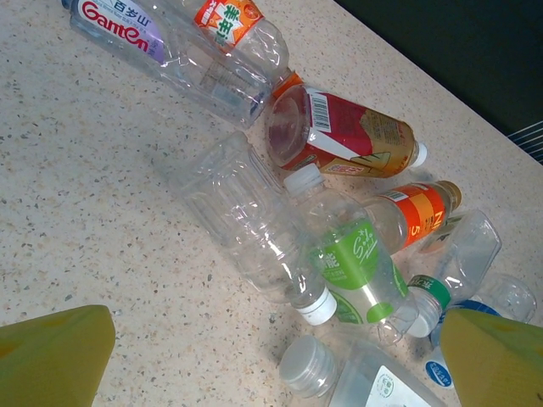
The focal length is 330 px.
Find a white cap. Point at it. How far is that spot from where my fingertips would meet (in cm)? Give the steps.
Where the fingertips would meet: at (275, 324), depth ≈ 9.3 cm
White cap: at (308, 177), depth ≈ 27.8 cm
Ahead = object depth - fingertip depth = 27.8 - 9.3 = 18.5 cm
Right of the fingertips ≈ 3.0 cm
Down from the fingertips ≈ -5.6 cm
Total distance = √(ahead² + right² + down²) = √(18.5² + 3.0² + (-5.6)²) = 19.6 cm
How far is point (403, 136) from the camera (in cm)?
32.5
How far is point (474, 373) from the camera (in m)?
0.078
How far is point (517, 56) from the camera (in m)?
0.471
